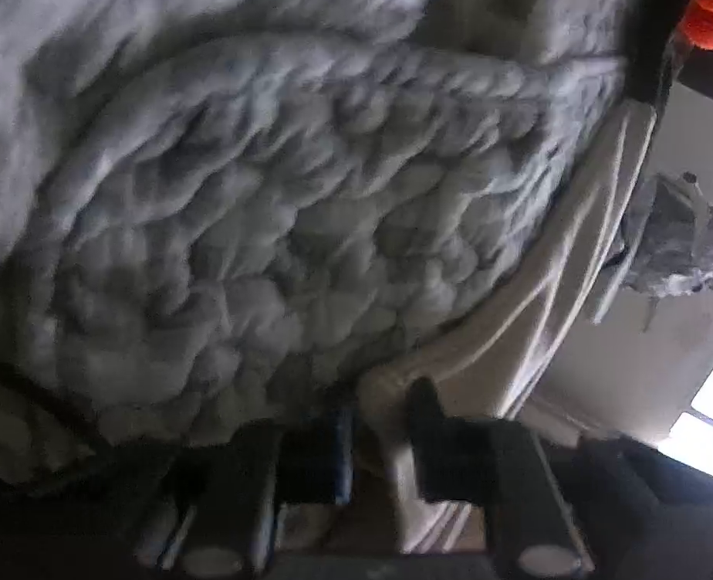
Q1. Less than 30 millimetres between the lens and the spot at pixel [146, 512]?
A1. no

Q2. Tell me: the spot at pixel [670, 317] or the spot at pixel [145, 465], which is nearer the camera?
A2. Pretty sure it's the spot at pixel [145, 465].

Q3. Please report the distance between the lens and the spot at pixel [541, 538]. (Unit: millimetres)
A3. Approximately 65 millimetres.

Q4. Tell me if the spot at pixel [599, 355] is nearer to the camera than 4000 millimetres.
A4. yes

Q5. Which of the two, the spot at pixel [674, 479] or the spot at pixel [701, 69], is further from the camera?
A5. The spot at pixel [701, 69], by depth.

